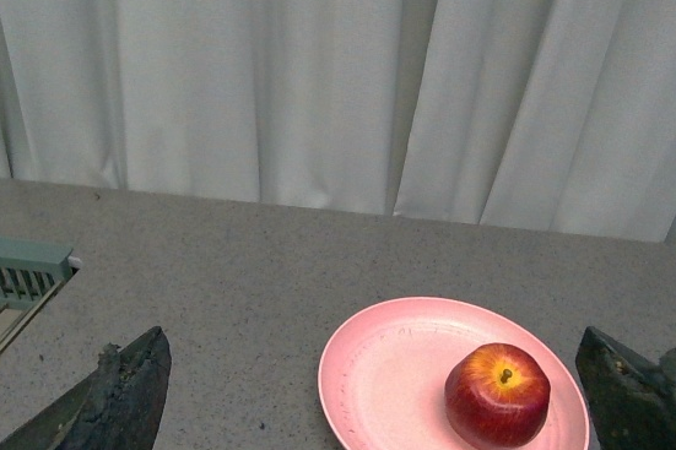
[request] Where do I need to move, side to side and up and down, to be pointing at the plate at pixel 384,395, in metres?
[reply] It needs 0.046 m right and 0.264 m down.
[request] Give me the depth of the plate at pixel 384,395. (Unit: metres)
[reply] About 0.441 m.
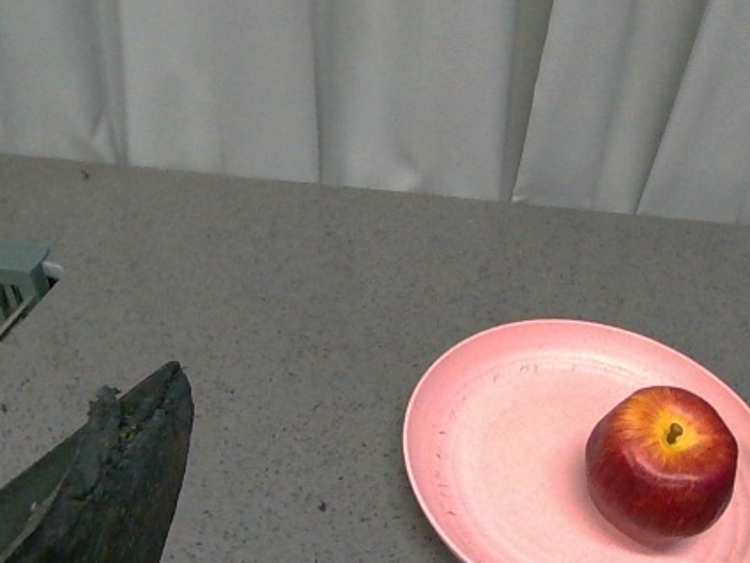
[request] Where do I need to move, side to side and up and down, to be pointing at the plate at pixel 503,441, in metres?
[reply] It needs 0.048 m right and 0.263 m down.
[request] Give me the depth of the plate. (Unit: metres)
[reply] About 0.455 m.
